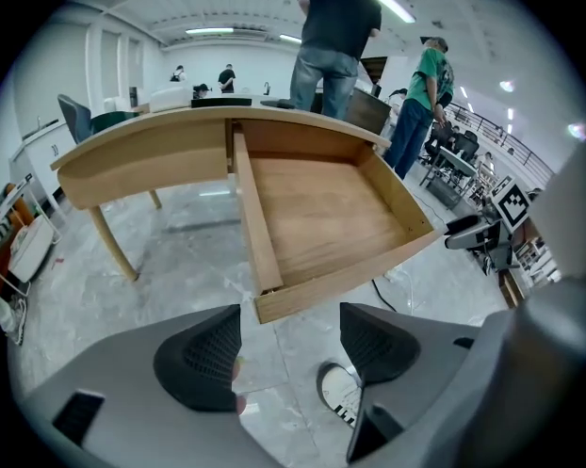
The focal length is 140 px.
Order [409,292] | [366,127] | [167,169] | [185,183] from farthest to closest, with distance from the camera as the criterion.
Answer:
[366,127] → [409,292] → [185,183] → [167,169]

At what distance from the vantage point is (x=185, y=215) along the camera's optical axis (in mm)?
567

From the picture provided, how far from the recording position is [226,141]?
0.688ft

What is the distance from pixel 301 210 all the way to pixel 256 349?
1.226 ft

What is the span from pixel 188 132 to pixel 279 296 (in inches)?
10.47

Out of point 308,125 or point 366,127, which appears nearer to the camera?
point 308,125

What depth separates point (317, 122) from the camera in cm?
20.1

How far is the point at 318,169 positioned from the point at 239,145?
7.18 inches

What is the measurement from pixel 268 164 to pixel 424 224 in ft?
1.117

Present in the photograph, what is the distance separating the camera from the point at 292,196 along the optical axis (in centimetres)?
23.7

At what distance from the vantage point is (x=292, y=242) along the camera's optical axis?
19.3 centimetres

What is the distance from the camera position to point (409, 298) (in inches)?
18.83

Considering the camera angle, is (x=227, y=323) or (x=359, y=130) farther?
(x=359, y=130)

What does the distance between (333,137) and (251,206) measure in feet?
0.997

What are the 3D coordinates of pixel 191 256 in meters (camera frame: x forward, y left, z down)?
(0.451, 0.368, 0.082)

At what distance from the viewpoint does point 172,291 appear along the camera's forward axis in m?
0.356

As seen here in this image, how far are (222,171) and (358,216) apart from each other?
0.273 metres

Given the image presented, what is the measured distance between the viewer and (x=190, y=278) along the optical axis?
0.400 meters

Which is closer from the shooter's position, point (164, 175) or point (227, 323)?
point (227, 323)

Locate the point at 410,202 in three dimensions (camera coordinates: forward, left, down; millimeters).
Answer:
(253, -252, -68)

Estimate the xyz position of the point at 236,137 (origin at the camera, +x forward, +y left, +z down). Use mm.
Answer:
(183, 85, -147)

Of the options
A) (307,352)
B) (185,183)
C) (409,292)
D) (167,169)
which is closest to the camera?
(167,169)

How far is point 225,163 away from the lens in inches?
9.23
